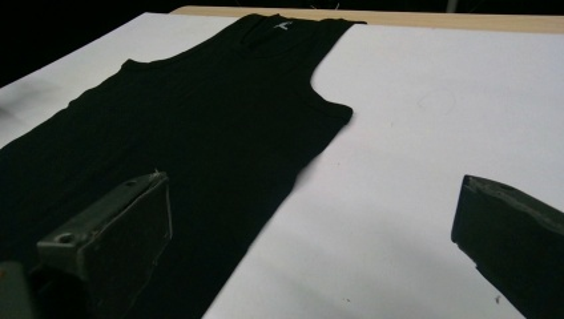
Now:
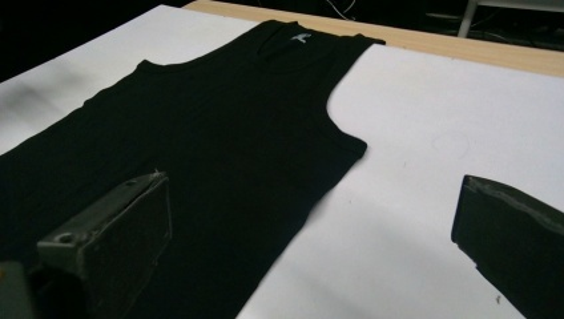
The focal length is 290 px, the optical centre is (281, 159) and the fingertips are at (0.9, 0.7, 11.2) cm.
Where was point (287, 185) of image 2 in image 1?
[274, 154]
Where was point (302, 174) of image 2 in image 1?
[288, 143]
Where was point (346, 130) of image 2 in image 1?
[331, 99]
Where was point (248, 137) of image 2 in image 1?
[232, 116]
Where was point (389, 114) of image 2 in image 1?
[373, 82]
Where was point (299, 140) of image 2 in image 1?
[285, 113]
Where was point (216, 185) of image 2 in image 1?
[201, 162]
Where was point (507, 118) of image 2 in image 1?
[492, 74]
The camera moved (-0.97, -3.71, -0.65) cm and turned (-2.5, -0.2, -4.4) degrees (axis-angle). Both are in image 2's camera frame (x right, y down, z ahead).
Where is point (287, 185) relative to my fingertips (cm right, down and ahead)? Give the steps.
Match in image 1: (274, 154)
Lens distortion: small
Corrected for the turn = (274, 154) rotated by (2.5, 0.2, 4.4) degrees = (276, 141)
Shift in y = 141 - 185 = -44 px
Pixels from centre = 141 - 159 = -18 px
Depth = (focal length · move down - pixels from centre · move ahead) / shift = (290 · (-3.71) - (-18) · (-0.65)) / (-44) = (-1075.9 - 11.7) / (-44) = -1087.6 / (-44) = 24.7 cm
Right of the camera = (x - centre x) · depth / focal length = (287 - 281) · 24.7 / 290 = 0.5 cm
Down from the camera = (y - centre y) · depth / focal length = (185 - 159) · 24.7 / 290 = 2.2 cm
Offset = (right, down, depth) - fingertips = (0.5, 2.2, 24.7) - (0.9, 0.7, 11.2) = (-0.4, 1.5, 13.5) cm
Is that point where the fingertips would close? no
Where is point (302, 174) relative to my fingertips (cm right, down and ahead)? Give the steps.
Match in image 1: (288, 143)
Lens distortion: small
Corrected for the turn = (288, 143) rotated by (2.5, 0.2, 4.4) degrees = (291, 131)
Shift in y = 131 - 174 = -43 px
Pixels from centre = 131 - 159 = -28 px
Depth = (focal length · move down - pixels from centre · move ahead) / shift = (290 · (-3.71) - (-28) · (-0.65)) / (-43) = (-1075.9 - 18.2) / (-43) = -1094.1 / (-43) = 25.4 cm
Right of the camera = (x - centre x) · depth / focal length = (302 - 281) · 25.4 / 290 = 1.8 cm
Down from the camera = (y - centre y) · depth / focal length = (174 - 159) · 25.4 / 290 = 1.3 cm
Offset = (right, down, depth) - fingertips = (1.8, 1.3, 25.4) - (0.9, 0.7, 11.2) = (0.9, 0.6, 14.2) cm
Is that point where the fingertips would close? no
